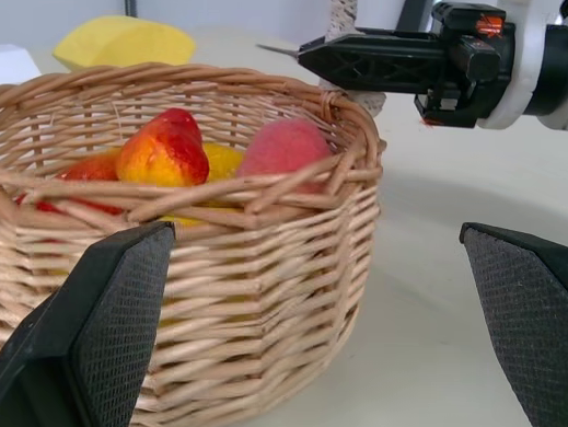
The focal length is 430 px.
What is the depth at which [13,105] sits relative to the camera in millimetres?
225

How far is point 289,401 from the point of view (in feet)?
0.626

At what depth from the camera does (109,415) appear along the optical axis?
2.66 inches

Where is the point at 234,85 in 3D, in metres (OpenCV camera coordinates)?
(-0.033, -0.085, 0.285)

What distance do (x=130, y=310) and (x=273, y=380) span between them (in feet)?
0.367

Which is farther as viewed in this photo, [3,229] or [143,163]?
[143,163]

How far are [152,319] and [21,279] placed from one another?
0.080 meters

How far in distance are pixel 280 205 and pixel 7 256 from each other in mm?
92

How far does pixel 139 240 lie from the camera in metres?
0.085

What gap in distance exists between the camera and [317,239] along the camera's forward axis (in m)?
0.156

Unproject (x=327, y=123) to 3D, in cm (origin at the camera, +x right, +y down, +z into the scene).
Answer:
(2.5, -5.1, 24.4)

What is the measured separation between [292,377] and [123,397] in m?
0.120

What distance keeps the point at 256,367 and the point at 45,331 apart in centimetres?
11.3

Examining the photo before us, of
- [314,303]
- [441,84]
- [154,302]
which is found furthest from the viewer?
[441,84]

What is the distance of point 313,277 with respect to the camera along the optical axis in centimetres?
16.4

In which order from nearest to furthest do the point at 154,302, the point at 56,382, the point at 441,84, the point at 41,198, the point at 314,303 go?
the point at 56,382 < the point at 154,302 < the point at 41,198 < the point at 314,303 < the point at 441,84

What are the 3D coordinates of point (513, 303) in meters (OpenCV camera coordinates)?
(0.044, 0.017, 0.084)

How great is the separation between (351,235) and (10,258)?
121mm

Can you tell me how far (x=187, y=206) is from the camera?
0.129m

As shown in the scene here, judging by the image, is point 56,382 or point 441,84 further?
point 441,84

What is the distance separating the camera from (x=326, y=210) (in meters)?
0.152

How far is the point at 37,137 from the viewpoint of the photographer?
0.243 meters
